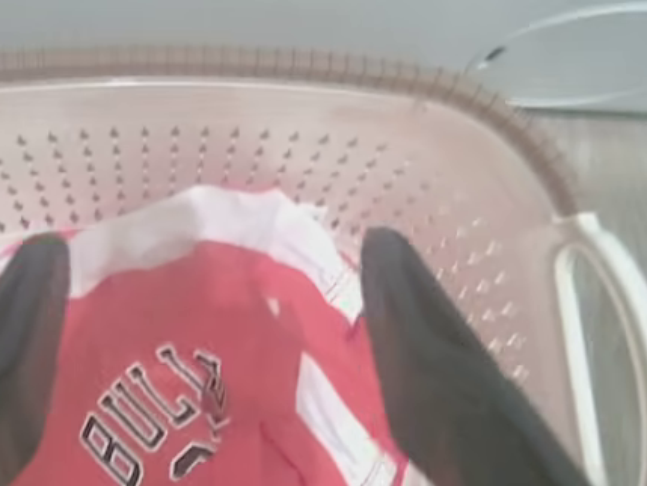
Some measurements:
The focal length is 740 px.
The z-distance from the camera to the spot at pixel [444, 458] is 7.8 cm.
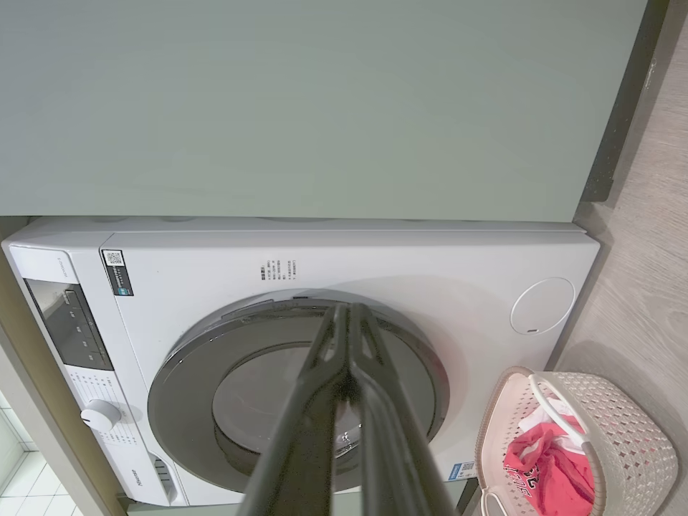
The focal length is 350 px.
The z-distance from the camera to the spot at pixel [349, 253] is 47.9 cm.
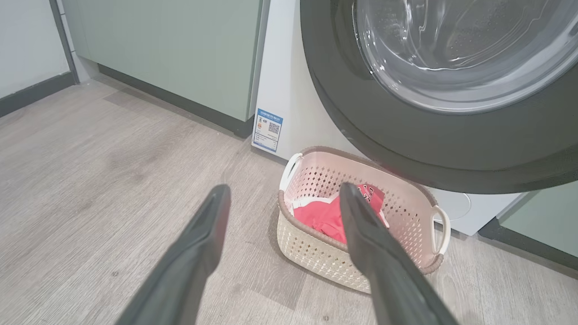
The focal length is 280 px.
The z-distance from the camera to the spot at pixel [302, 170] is 60.8 cm.
